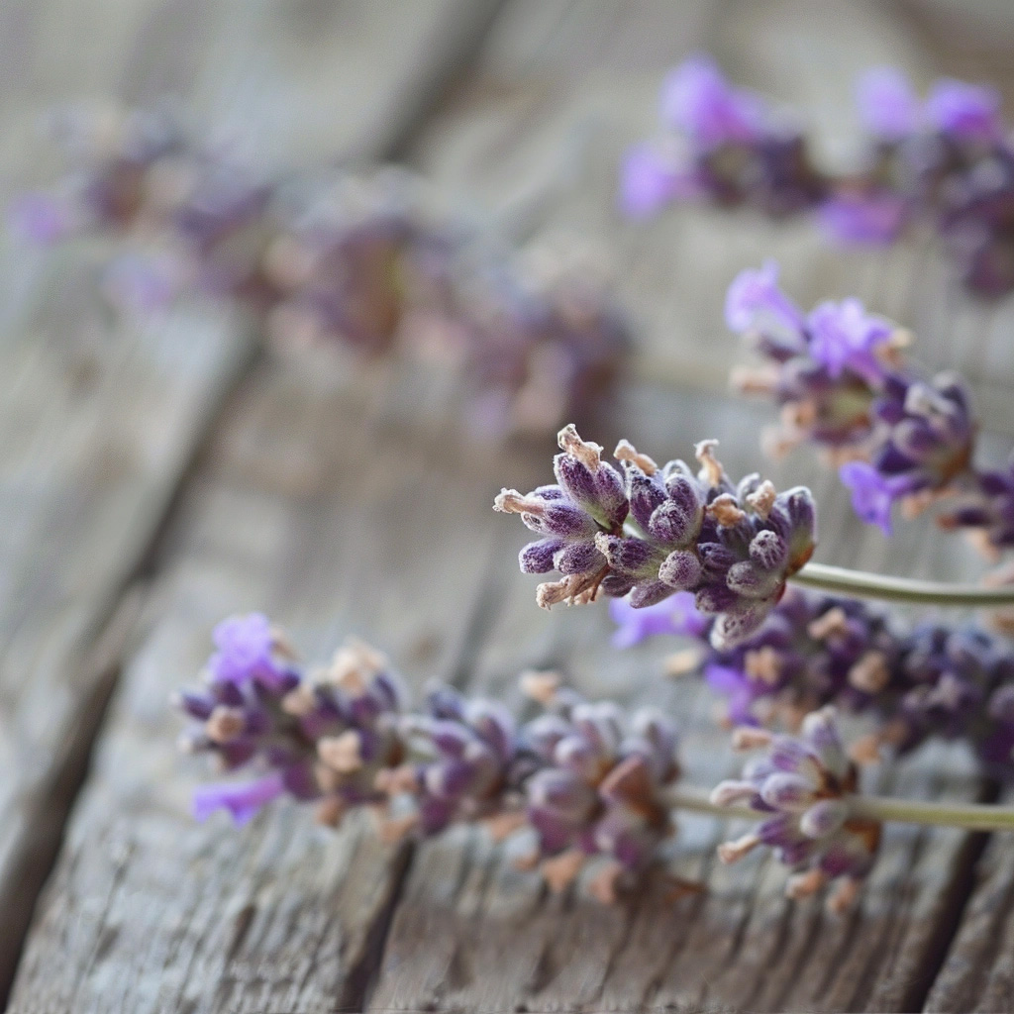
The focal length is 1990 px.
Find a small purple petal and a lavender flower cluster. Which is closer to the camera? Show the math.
Small purple petal: pixel (863, 217), depth ≈ 18.5 cm
Lavender flower cluster: pixel (506, 765), depth ≈ 14.4 cm
Compare the depths: 14.4 < 18.5
Closer to the camera: lavender flower cluster
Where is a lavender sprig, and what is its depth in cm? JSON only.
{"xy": [339, 262], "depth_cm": 19.3}
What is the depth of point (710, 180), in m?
0.184
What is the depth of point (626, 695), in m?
0.165
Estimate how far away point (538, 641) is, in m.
0.171
